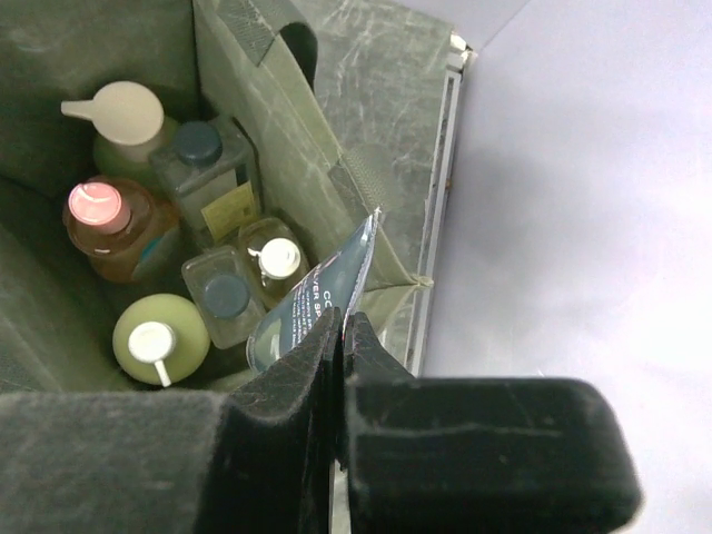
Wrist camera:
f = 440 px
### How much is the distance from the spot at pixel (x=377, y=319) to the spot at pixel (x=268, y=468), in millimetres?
193 mm.

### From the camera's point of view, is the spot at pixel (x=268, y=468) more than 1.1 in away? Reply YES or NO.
YES.

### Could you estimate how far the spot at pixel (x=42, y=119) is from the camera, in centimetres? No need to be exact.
32 cm.

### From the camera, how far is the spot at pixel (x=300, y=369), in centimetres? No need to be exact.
9 cm.

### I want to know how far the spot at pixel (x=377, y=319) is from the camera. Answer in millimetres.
242 mm.

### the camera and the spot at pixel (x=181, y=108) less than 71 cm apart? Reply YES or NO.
YES.

